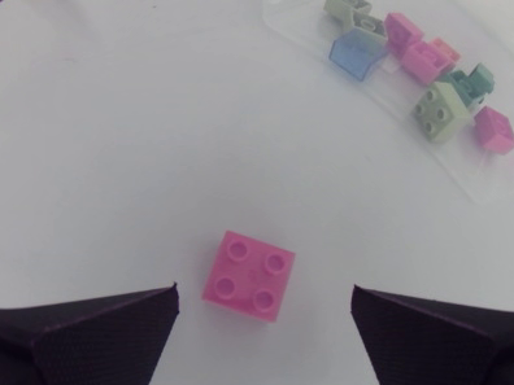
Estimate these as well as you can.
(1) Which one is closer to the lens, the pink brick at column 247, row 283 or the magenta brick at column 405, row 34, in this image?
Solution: pink brick
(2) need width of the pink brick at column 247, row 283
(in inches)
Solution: 1
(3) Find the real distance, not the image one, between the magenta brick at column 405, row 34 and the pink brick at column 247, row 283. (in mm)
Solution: 230
